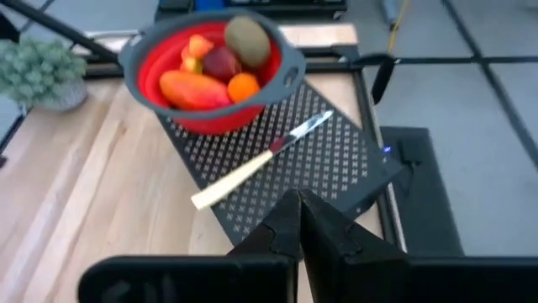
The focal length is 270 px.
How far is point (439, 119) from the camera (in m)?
1.608
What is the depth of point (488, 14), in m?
2.150
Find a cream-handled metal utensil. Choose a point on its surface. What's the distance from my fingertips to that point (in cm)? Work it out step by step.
Where the fingertips would meet: pixel (296, 200), depth ~ 10.9 cm
Cream-handled metal utensil: pixel (215, 192), depth ~ 31.2 cm
Ahead = object depth - fingertip depth = 31.2 - 10.9 = 20.3 cm
Right of the fingertips ~ -7.3 cm
Down from the fingertips ~ 2.6 cm
Total distance = sqrt(ahead**2 + right**2 + down**2) = sqrt(20.3**2 + (-7.3)**2 + 2.6**2) = 21.7 cm
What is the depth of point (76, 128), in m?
0.568
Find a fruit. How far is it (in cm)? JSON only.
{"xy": [193, 91], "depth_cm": 33.4}
